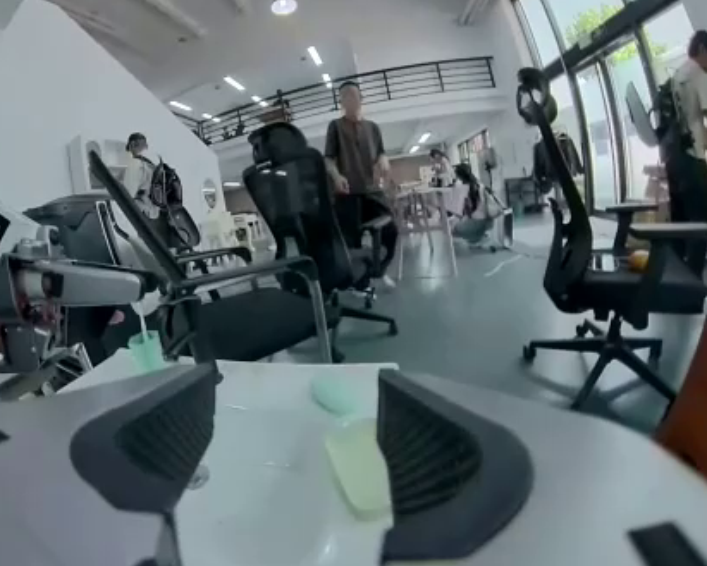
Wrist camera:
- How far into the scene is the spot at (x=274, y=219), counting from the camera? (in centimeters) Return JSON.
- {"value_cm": 116}
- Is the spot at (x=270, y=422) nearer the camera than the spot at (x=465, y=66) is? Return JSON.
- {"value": true}
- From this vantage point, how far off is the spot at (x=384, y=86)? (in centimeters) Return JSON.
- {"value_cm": 481}
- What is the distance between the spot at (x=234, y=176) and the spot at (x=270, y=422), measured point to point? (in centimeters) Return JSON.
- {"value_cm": 631}
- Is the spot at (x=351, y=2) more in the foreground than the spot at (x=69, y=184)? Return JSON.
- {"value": false}
